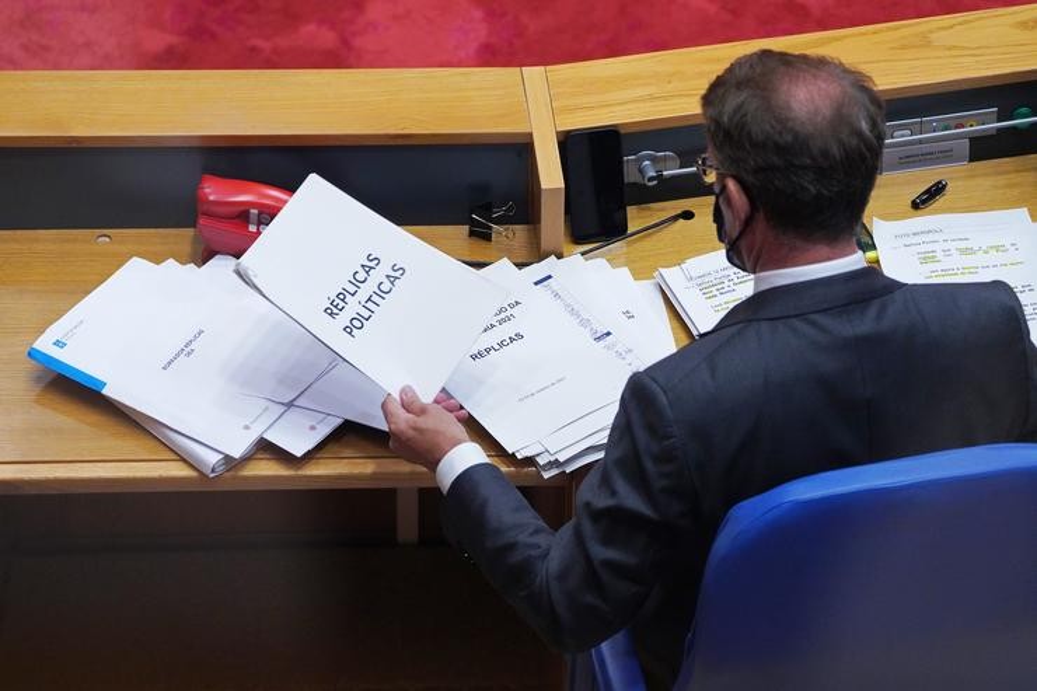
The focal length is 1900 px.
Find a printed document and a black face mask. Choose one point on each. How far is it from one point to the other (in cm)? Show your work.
Printed document: at (370, 288), depth ≈ 231.6 cm
Black face mask: at (723, 233), depth ≈ 213.1 cm
Offset in the image plane ≈ 41.3 cm
Depth offset = 231.6 - 213.1 = 18.5 cm
Distance = √(offset in the image plane² + depth offset²) = √(41.3² + 18.5²) = 45.3 cm
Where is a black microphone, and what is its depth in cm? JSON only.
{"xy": [642, 230], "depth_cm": 272.6}
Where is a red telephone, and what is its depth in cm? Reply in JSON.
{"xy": [236, 212], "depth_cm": 259.8}
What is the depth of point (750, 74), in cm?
204.9
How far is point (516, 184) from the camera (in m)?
2.740
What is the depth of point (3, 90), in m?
2.705
